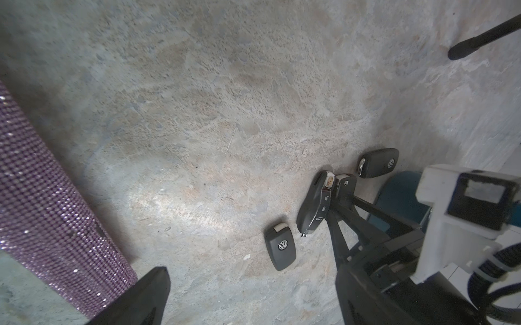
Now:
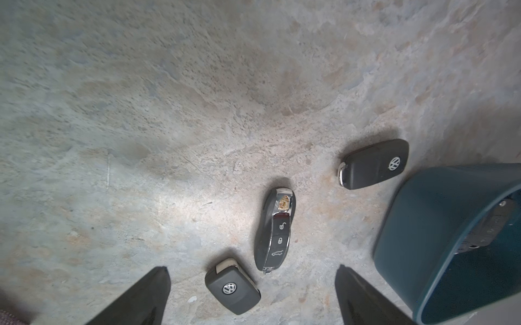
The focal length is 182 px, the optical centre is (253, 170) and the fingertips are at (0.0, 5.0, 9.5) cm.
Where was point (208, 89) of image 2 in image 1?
[304, 94]
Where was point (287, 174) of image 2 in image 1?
[330, 162]
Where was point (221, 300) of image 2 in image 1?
[272, 256]
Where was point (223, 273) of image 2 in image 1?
[282, 232]
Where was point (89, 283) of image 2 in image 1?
[184, 233]
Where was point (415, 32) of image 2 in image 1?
[410, 83]
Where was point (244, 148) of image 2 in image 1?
[312, 138]
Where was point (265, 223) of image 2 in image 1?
[314, 195]
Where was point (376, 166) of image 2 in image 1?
[382, 163]
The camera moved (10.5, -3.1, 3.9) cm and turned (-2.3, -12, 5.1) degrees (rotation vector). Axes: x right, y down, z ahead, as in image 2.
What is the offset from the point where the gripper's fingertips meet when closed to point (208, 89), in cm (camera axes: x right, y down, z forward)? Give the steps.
In image 1: (304, 94)
Lens distortion: small
Corrected for the turn = (304, 94) rotated by (2.3, 12, -5.1) degrees = (341, 72)
Disparity in x = 341 - 208 = 133 px
Pixels from centre = 341 - 253 = 88 px
Depth = (focal length × move right - pixels from centre × move ahead) / disparity = (182 × 10.5 - 88 × 3.9) / 133 = (1911 - 343.2) / 133 = 1567.8 / 133 = 11.8 cm
Right of the camera ≈ -2.9 cm
Down from the camera ≈ -4.9 cm
From the fingertips = (right, down, depth) - fingertips = (-2.9, -4.9, 11.8) - (0.0, 5.0, 9.5) = (-2.9, -9.9, 2.3) cm
Would the fingertips close on that exact spot? no
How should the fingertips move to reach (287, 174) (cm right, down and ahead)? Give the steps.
In image 1: (330, 162)
Lens distortion: small
Corrected for the turn = (330, 162) rotated by (2.3, 12, -5.1) degrees = (379, 144)
Disparity in x = 379 - 287 = 92 px
Pixels from centre = 379 - 253 = 126 px
Depth = (focal length × move right - pixels from centre × move ahead) / disparity = (182 × 10.5 - 126 × 3.9) / 92 = (1911 - 491.4) / 92 = 1419.6 / 92 = 15.4 cm
Right of the camera = (x - centre x) × depth / focal length = (287 - 253) × 15.4 / 182 = 2.9 cm
Down from the camera = (y - centre y) × depth / focal length = (174 - 170) × 15.4 / 182 = 0.3 cm
From the fingertips = (right, down, depth) - fingertips = (2.9, 0.3, 15.4) - (0.0, 5.0, 9.5) = (2.9, -4.7, 5.9) cm
Would the fingertips close on that exact spot? no
